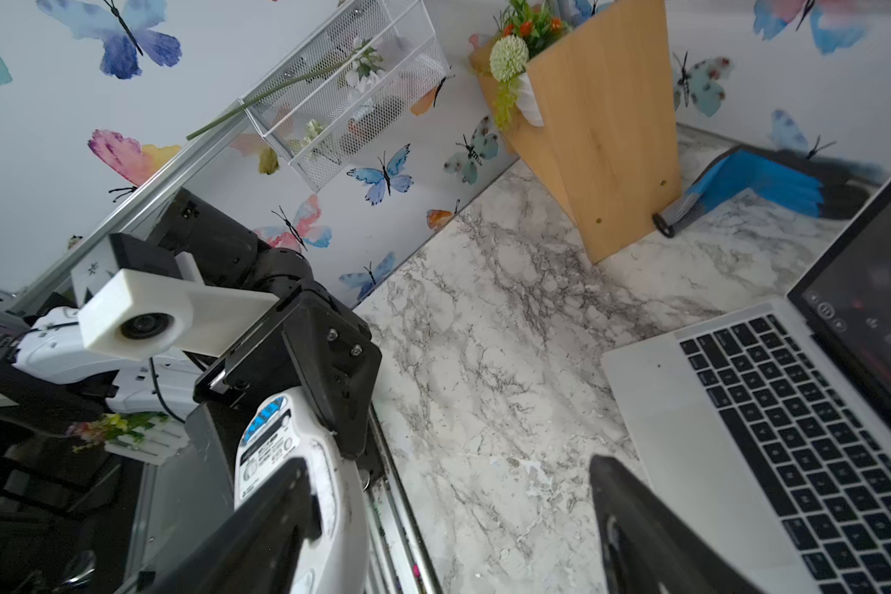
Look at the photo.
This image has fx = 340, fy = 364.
Question: Distance the end effector must still advance to draw even with the laptop at (x=775, y=403)? I need it in mm.
Answer: 210 millimetres

Question: Which way is the laptop at (x=775, y=403) from the fingertips, left or right, and how far? I need it in mm.
Answer: right 346 millimetres

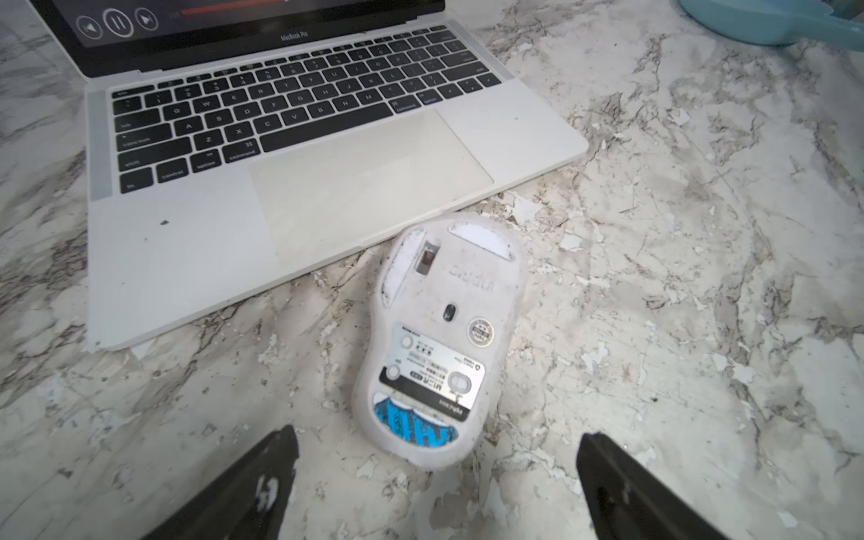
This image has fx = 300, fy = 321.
Question: Distance the end effector must still advance to draw even with the trackpad at (x=343, y=192)? I need it in mm.
Answer: 132 millimetres

Question: Which way is the trackpad at (x=343, y=192) from the fingertips, left or right, and how far? I need it in mm.
Answer: left 59 millimetres

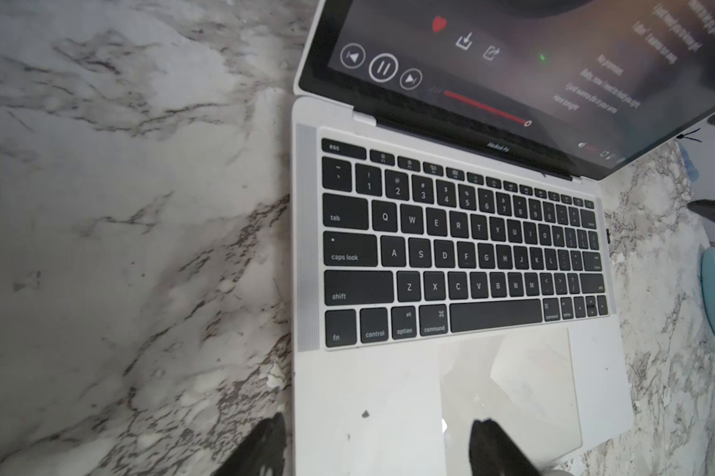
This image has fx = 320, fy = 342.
Question: Distance the end effector must still advance to draw even with the silver laptop at (x=486, y=86)? I need it in mm.
Answer: 126 millimetres

Question: Which way is the silver laptop at (x=486, y=86) from the fingertips, left or right, and how far? I need it in mm.
Answer: right 59 millimetres

